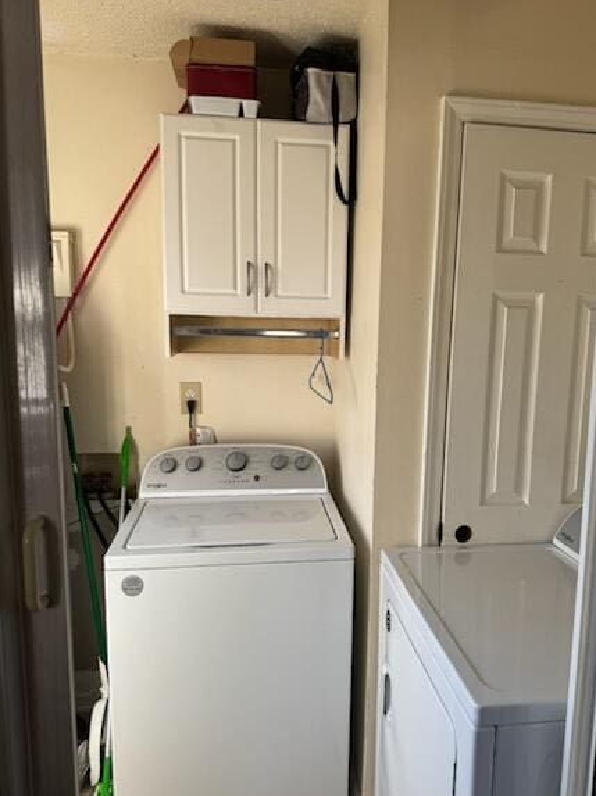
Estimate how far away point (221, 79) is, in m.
1.952
